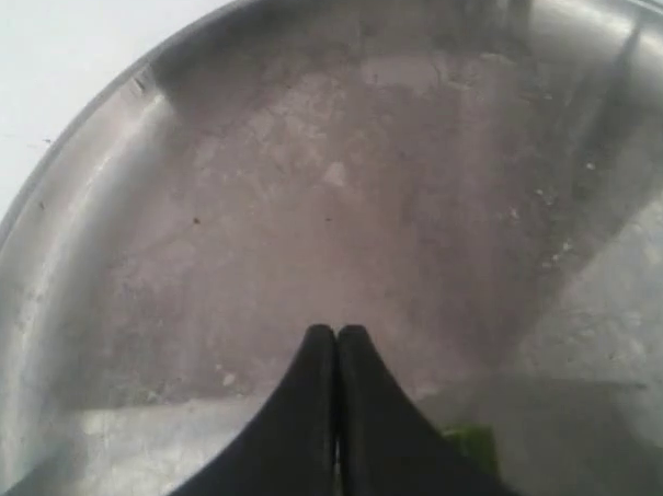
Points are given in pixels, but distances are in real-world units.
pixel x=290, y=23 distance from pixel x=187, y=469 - 13.0 centimeters.
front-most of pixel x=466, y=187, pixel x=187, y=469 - Pixel x=187, y=469.
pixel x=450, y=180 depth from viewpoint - 16.5 centimeters.
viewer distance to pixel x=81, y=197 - 15.3 centimeters.
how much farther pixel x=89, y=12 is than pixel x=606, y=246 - 2.6 centimeters.
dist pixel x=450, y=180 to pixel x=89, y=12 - 13.5 centimeters.
